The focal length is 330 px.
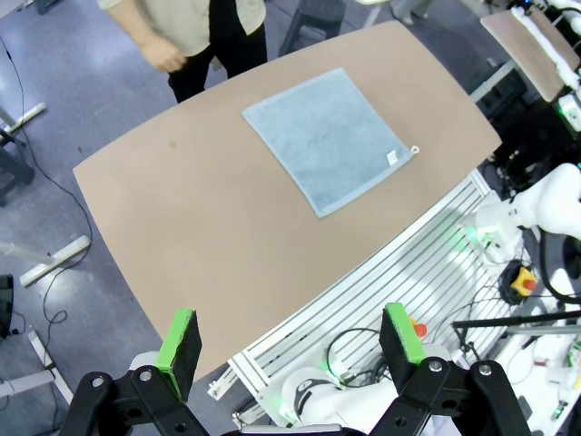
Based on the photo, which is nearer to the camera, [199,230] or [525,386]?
[199,230]

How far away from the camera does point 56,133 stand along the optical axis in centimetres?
161.4

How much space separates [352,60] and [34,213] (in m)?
1.80

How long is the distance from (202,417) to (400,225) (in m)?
1.29

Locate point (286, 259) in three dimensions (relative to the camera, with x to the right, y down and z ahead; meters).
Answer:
(-0.007, 0.079, 0.746)

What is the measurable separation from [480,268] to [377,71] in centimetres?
73.6

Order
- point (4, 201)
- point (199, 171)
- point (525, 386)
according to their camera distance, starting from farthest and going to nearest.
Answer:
1. point (4, 201)
2. point (525, 386)
3. point (199, 171)

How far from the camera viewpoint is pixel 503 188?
79.47 inches

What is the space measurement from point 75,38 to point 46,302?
6.136 feet

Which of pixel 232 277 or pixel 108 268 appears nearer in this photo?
pixel 232 277

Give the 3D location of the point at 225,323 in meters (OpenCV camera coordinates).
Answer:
(-0.140, 0.217, 0.690)

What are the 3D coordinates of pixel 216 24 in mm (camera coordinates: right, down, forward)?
(-221, -604, 857)

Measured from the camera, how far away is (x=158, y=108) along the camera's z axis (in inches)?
69.15

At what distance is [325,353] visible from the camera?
0.83m

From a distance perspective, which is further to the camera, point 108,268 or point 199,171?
point 108,268

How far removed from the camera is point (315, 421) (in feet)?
1.82

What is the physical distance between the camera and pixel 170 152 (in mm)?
764

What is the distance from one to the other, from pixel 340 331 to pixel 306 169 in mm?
443

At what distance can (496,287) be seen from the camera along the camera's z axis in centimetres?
98.2

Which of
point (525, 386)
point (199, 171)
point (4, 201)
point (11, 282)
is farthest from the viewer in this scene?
point (4, 201)

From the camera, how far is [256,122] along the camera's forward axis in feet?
2.69

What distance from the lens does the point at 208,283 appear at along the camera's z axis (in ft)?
2.31

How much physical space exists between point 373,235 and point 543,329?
666 millimetres
